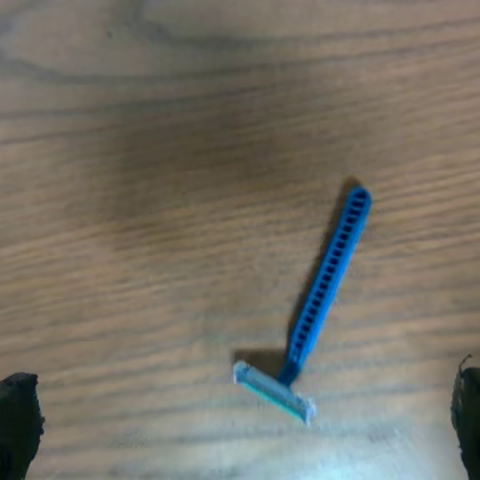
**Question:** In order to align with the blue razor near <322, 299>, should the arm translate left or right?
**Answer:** right

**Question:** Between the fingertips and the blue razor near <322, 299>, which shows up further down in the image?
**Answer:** the fingertips

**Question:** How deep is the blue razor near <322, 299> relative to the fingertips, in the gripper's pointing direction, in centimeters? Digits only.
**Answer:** 11.3

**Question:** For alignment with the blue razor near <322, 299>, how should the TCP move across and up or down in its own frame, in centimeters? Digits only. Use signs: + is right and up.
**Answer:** [4.2, -5.0]

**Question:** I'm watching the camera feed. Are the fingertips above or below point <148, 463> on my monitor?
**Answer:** above

